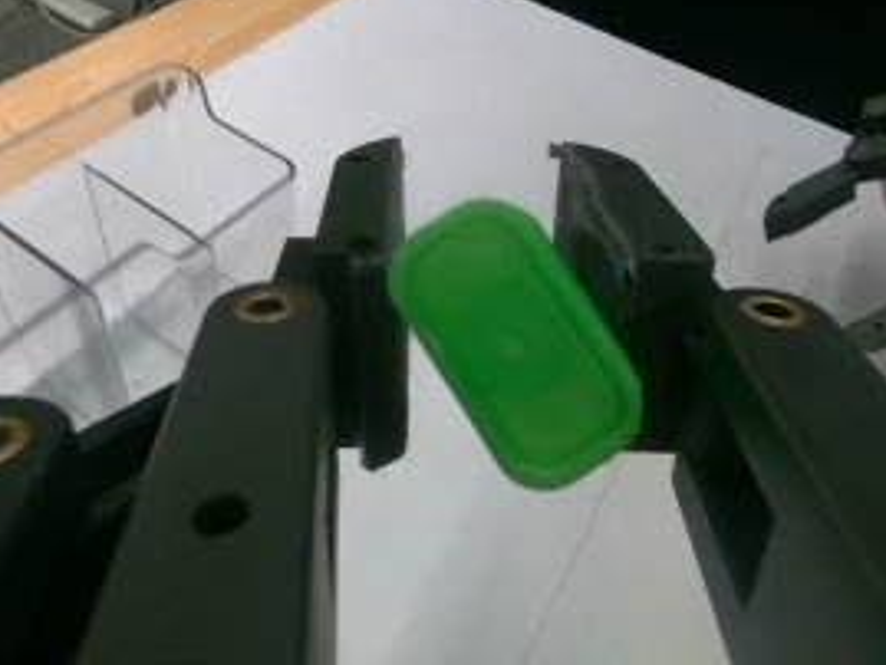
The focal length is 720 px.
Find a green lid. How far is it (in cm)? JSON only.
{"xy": [515, 347], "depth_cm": 8.0}
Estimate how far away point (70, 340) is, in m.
0.188
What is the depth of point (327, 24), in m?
0.479
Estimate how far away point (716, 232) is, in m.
0.394
